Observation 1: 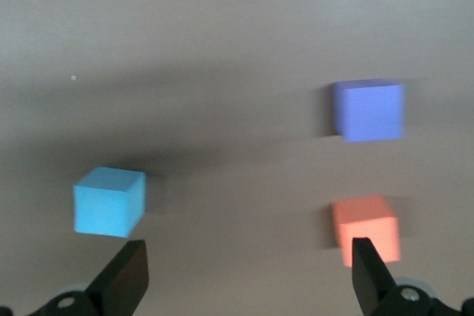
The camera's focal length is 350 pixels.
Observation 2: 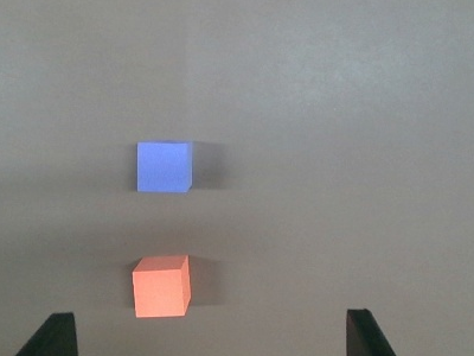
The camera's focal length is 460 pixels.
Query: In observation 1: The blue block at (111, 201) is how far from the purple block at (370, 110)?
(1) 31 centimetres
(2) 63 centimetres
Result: 1
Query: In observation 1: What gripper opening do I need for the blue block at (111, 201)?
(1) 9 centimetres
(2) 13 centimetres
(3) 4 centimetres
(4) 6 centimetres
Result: 1
